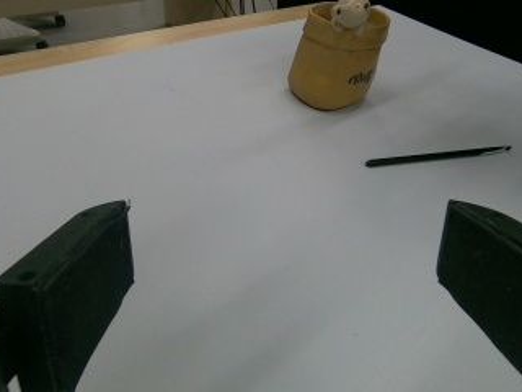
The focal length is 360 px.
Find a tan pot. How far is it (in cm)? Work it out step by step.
Location: (335, 59)
Endpoints: (299, 43), (376, 68)
Size in the image = sqrt((376 - 299)^2 + (68 - 43)^2) = 81 px
True size ≈ 7.6 cm
Distance = focal length * true size / size in the image = 360 * 7.6 / 81 = 33.8 cm
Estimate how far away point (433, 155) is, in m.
0.300
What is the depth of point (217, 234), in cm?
22.6
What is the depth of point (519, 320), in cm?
7.0
